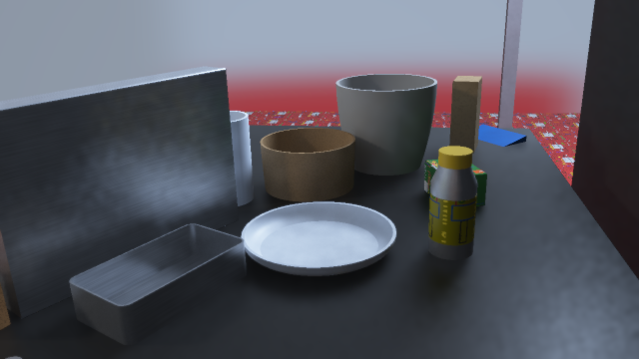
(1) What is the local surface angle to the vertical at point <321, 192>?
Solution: 3°
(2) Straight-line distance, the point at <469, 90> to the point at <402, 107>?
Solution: 6.0 in
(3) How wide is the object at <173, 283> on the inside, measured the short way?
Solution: 2.8 in
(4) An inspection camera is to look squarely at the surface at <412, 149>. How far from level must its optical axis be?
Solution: 13°
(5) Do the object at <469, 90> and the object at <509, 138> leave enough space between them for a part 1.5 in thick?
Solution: no
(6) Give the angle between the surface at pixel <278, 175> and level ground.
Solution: 87°
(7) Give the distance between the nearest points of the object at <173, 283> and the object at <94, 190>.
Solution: 1.0 in
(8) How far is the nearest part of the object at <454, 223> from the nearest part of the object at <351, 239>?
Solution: 1.2 in
